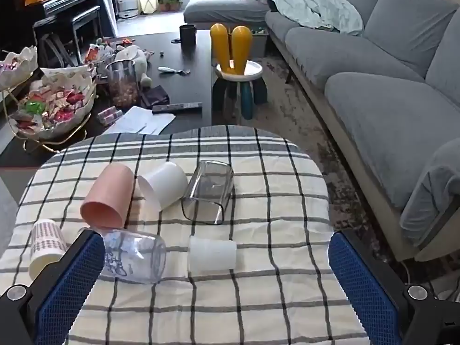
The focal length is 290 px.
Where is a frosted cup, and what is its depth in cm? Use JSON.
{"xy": [213, 254], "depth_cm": 35.9}
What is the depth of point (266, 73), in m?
2.077
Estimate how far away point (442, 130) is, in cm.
75.3
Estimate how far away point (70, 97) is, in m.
0.799
